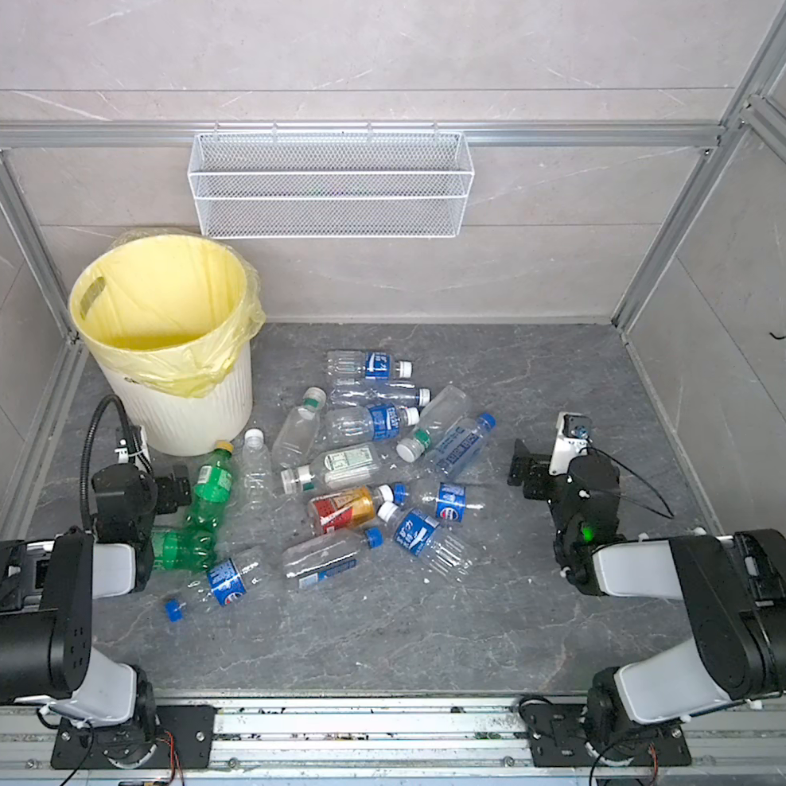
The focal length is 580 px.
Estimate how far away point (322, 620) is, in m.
0.845
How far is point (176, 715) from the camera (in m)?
0.772
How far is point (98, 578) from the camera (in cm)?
59.1
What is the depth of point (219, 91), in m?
0.893
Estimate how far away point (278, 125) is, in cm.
92.6
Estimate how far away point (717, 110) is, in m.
0.928
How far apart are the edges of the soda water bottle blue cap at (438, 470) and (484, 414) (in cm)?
14.7
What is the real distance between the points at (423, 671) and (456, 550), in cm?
17.0
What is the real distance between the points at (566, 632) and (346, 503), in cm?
36.6
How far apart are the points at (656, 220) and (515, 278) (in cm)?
27.0
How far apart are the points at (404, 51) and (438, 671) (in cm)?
89.1
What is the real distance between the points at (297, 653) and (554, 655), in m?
0.361
